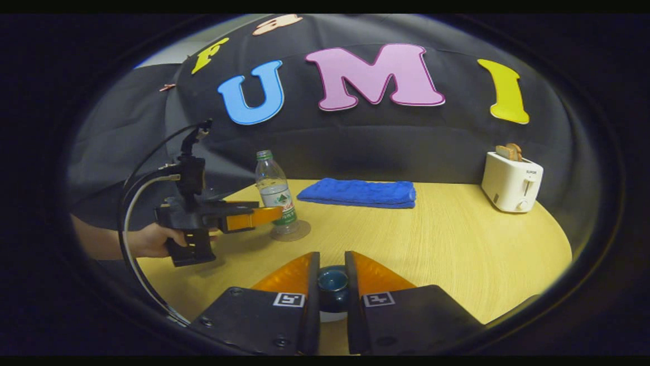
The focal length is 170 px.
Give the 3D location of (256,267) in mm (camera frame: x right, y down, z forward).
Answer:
(-136, 180, 266)

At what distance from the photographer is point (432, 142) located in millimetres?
438

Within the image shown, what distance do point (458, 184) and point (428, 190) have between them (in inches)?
6.19

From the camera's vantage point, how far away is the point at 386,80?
370 millimetres

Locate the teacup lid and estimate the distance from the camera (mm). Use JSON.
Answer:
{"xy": [333, 281], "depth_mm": 96}

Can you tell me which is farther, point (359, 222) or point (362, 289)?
point (359, 222)

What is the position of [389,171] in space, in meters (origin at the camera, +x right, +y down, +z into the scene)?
(0.224, -0.048, 0.559)

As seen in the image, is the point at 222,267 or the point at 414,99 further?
the point at 414,99

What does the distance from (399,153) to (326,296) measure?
52.3 cm

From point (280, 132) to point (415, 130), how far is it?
1.582 ft

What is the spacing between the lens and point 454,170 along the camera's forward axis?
0.45 metres

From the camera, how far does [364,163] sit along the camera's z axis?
0.58 meters

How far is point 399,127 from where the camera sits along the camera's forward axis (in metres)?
0.46

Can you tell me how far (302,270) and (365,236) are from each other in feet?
0.82

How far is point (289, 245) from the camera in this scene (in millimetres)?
330

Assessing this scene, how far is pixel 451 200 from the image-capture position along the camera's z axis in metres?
0.39

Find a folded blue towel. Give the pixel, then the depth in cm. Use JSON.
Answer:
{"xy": [358, 193], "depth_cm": 50.3}

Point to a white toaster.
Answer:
(510, 183)

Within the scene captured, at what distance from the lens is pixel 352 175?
0.63 metres

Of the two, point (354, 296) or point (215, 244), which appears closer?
point (354, 296)
